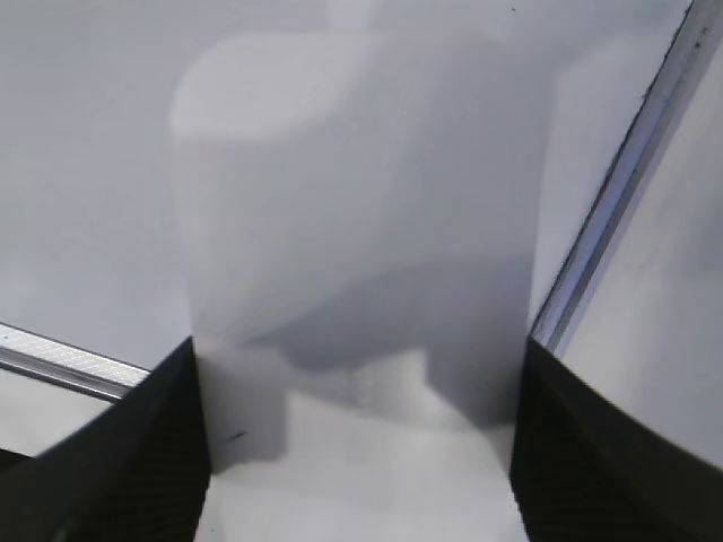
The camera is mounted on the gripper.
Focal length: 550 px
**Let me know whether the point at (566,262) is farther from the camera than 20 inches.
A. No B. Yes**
A

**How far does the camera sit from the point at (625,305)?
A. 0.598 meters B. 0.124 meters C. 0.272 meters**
C

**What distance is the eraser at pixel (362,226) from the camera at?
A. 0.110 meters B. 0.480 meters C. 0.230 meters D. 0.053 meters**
A

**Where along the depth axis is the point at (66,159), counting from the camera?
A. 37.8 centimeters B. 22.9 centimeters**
B

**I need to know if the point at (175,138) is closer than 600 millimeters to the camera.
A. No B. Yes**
B

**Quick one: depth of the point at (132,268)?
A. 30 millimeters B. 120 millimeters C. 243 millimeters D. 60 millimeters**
C

